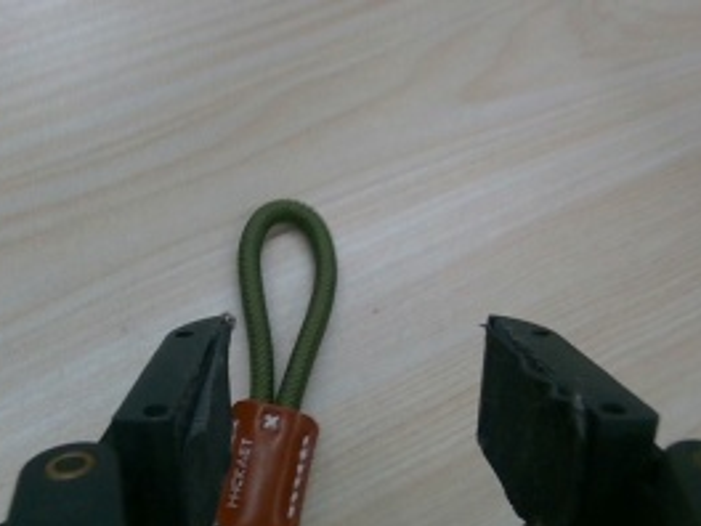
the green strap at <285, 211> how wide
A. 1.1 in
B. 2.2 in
A

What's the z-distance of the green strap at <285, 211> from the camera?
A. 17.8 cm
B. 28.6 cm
A

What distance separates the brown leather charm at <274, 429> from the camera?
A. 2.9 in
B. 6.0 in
B

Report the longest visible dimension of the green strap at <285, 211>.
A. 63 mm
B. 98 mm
A

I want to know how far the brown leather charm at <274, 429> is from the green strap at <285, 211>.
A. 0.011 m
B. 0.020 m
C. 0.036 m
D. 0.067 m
D

